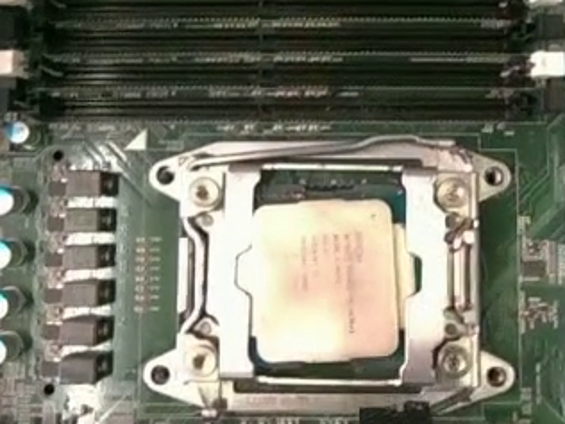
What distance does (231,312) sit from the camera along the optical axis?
0.198 meters

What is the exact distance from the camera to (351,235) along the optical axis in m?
0.194

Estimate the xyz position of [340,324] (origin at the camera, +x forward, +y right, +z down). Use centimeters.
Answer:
(19.3, 1.6, 3.0)

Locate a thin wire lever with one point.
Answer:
(460, 401)

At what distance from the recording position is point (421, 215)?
0.635 ft

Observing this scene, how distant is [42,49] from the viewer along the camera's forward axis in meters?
0.206

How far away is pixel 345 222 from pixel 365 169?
1.6 centimetres

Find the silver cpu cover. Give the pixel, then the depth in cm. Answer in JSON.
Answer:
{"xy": [201, 281], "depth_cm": 20.0}

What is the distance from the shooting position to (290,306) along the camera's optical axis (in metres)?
0.195

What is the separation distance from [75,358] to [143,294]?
2.4 centimetres

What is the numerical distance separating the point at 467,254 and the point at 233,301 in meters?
0.065

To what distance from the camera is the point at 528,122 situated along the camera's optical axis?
198 mm

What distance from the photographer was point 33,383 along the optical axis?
21.1cm

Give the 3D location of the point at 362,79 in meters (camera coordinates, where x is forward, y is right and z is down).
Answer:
(0.200, 0.023, -0.038)

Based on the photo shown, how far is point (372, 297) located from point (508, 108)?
0.065m

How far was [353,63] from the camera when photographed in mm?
201
